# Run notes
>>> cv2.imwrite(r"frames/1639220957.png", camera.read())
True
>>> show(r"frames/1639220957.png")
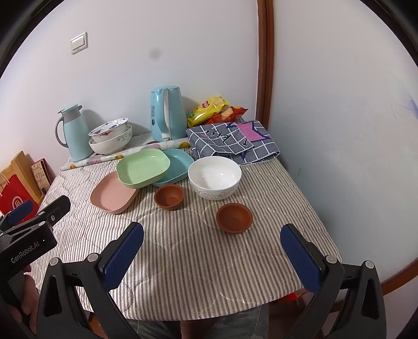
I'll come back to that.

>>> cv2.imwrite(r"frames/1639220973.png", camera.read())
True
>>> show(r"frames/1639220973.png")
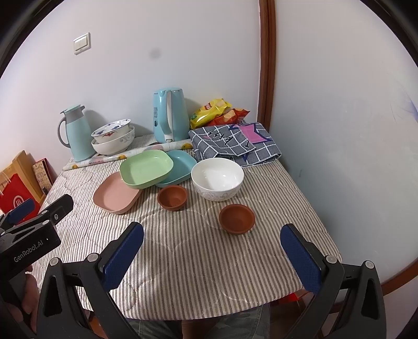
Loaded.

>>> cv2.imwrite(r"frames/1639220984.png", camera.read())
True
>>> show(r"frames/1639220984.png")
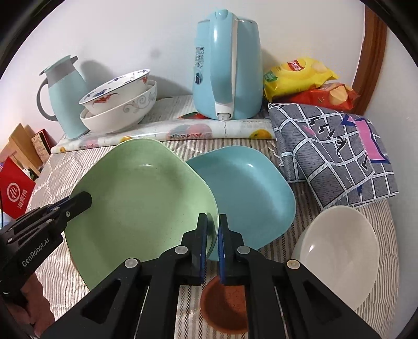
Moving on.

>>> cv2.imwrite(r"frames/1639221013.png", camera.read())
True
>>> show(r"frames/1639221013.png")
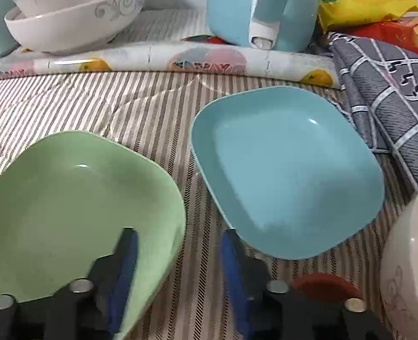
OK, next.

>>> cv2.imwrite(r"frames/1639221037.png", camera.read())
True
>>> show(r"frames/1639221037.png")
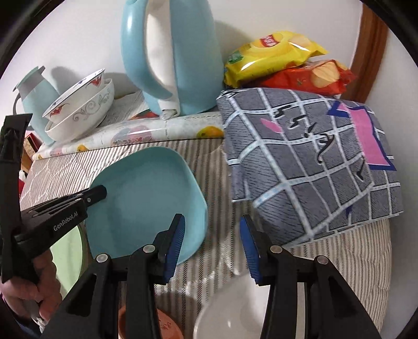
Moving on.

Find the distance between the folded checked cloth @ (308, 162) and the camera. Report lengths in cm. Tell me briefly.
Its depth is about 14.4 centimeters.
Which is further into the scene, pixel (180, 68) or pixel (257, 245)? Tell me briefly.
I think pixel (180, 68).
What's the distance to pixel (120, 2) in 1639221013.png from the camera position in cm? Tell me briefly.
Around 23.5 centimeters.
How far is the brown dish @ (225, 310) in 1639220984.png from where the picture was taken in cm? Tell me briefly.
The camera is 12.7 centimeters from the brown dish @ (225, 310) in 1639220984.png.
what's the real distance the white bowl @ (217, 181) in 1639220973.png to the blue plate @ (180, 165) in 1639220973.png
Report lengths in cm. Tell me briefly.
About 13.4 centimeters.
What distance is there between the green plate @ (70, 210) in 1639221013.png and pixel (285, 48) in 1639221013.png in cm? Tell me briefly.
It comes to 27.9 centimeters.
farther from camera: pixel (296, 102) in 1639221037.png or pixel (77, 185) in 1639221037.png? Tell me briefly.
I'd go with pixel (77, 185) in 1639221037.png.
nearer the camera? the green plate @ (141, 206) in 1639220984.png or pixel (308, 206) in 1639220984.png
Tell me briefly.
the green plate @ (141, 206) in 1639220984.png
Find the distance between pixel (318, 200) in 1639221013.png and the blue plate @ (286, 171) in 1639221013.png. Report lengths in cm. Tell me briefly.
approx 3.4 centimeters
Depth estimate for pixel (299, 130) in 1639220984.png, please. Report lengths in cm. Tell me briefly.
It's roughly 19.0 centimeters from the lens.
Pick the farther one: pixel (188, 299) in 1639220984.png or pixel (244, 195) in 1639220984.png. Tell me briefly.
That would be pixel (244, 195) in 1639220984.png.
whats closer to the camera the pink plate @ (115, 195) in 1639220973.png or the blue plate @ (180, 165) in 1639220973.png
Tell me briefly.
That would be the pink plate.
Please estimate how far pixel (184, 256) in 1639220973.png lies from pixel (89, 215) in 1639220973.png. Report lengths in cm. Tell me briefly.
Close to 29.2 centimeters.
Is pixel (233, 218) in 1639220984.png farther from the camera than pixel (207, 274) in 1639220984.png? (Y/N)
Y
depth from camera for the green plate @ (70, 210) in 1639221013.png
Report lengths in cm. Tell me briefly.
Close to 17.4 centimeters.
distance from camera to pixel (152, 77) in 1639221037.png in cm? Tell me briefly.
13.6 centimeters or so.
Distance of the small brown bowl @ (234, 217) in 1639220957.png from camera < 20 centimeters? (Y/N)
N
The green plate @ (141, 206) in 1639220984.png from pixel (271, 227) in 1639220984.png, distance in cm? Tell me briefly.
roughly 14.3 centimeters
